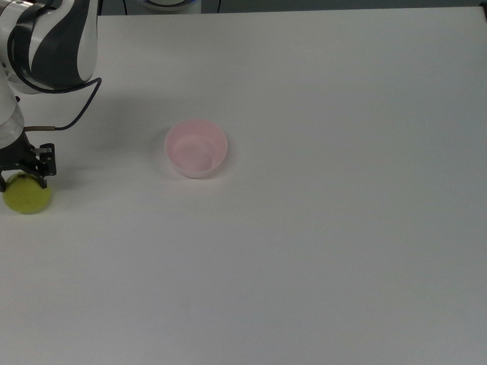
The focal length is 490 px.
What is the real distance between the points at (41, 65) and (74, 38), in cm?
5.5
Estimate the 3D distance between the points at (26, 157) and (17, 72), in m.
0.160
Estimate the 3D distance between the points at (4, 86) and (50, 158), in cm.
18.1
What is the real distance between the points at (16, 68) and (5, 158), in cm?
14.7
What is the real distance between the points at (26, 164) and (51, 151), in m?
0.046
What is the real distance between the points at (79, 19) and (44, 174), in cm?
30.6
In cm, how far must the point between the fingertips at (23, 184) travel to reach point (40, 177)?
5.7
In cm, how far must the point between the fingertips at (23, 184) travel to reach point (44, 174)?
6.2
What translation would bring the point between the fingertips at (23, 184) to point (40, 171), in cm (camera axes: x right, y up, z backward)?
4.4, 2.2, 3.9
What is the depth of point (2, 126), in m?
0.651
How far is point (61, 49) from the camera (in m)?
0.603
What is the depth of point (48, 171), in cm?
81.2
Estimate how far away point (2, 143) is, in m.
0.675
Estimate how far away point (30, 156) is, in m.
0.768
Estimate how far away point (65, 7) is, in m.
0.615
